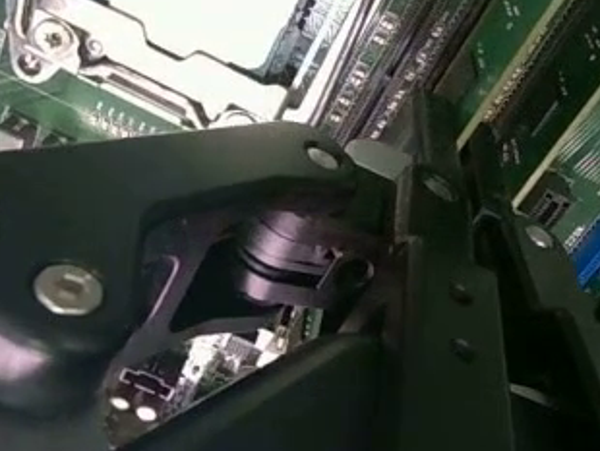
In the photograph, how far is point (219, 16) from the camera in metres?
0.166

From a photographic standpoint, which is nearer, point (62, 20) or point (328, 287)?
point (328, 287)

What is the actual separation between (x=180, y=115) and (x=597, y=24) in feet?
0.316

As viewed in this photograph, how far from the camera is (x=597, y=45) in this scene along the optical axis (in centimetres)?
14.2

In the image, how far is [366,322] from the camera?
0.325ft

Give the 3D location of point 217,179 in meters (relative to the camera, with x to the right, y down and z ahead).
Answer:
(-0.010, -0.006, 0.101)

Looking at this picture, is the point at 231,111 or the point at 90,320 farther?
the point at 231,111

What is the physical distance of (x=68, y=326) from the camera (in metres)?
0.072

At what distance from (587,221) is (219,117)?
0.308 ft

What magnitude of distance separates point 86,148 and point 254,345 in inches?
5.54

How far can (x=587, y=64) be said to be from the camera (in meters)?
0.142

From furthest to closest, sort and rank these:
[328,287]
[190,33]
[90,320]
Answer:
[190,33] → [328,287] → [90,320]

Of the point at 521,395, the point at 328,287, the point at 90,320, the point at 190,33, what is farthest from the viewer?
the point at 190,33

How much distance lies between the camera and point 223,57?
0.173m

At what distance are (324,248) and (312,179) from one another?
1.1 cm

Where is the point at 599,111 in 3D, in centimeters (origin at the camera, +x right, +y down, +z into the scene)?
(6.9, -2.6, 17.0)

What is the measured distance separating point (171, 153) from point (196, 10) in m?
0.075

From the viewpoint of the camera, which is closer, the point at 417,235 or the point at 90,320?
the point at 90,320

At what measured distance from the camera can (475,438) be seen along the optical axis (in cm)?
7.4

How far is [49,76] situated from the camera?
0.188 metres

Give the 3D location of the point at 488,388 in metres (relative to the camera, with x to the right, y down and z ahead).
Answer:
(0.020, 0.017, 0.081)

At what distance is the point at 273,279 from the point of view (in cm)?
11.6
